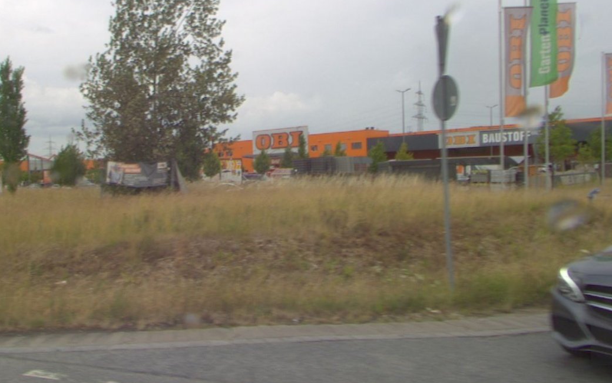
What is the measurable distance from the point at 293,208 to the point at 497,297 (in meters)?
4.68

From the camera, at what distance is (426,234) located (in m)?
12.5

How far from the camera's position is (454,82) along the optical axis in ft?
26.6

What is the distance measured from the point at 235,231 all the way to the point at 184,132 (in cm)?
1298

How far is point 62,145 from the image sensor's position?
54.2m

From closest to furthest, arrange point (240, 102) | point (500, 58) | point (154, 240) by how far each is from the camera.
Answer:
point (154, 240), point (240, 102), point (500, 58)

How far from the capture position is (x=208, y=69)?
21937 millimetres

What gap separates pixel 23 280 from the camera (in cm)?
868

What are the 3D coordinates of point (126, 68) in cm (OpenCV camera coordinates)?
(-719, -477, 2244)

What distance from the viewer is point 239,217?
37.2 feet

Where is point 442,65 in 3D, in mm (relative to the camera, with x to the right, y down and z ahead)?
(1804, -1647, 8223)

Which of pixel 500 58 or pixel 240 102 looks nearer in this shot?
pixel 240 102

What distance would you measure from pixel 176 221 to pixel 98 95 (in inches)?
490

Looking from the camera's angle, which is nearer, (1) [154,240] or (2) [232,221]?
(1) [154,240]

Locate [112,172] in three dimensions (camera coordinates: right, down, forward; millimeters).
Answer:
(-7885, -749, 22704)

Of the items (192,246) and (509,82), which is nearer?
(192,246)

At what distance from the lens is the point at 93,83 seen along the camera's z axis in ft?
74.4

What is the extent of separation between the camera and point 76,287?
8669 millimetres

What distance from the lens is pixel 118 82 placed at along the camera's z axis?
20.6m

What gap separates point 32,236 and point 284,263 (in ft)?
15.9

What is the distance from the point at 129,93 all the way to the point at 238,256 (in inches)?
503

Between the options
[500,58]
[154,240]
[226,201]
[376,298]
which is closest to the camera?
[376,298]

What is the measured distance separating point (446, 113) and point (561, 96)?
24.3 metres
